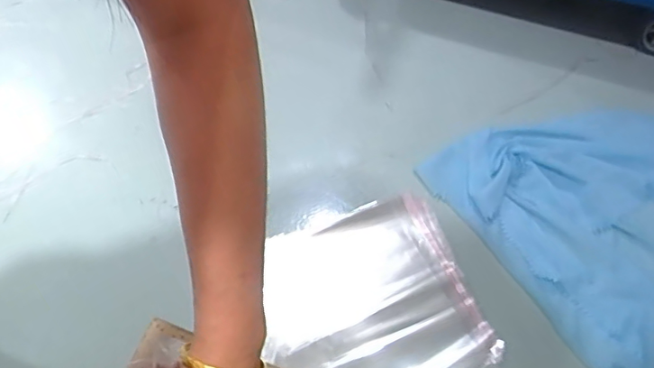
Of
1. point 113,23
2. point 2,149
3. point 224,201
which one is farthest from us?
point 113,23

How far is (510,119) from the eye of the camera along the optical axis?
38.67 inches

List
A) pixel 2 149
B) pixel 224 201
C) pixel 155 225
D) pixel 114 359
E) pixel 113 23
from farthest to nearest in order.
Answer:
pixel 113 23 → pixel 2 149 → pixel 155 225 → pixel 114 359 → pixel 224 201

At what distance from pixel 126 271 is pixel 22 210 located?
0.23 meters

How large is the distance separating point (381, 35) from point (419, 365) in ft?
2.24

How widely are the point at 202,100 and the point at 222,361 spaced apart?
16.4cm

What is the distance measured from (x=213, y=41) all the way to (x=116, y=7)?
2.901ft

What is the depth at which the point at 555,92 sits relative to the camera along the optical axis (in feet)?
3.29

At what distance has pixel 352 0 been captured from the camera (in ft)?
4.00

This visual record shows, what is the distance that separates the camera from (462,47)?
43.33 inches

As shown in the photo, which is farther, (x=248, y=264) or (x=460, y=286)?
(x=460, y=286)

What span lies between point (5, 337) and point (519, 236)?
0.82m

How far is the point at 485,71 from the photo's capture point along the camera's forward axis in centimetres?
104.9

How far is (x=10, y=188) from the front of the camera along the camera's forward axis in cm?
91.8

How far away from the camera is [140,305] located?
80.7 centimetres

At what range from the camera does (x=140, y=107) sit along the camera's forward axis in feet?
3.22

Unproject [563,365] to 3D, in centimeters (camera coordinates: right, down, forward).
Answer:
(33.8, 26.2, 75.7)

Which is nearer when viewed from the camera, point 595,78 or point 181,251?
point 181,251

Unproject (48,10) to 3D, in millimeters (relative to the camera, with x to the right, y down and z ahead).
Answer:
(-597, -369, 1116)

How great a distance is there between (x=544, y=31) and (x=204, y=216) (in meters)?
0.95

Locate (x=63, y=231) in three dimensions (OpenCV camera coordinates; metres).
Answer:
(-0.450, 0.081, 0.875)

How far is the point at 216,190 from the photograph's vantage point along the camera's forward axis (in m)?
0.34

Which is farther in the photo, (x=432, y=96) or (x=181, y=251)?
(x=432, y=96)
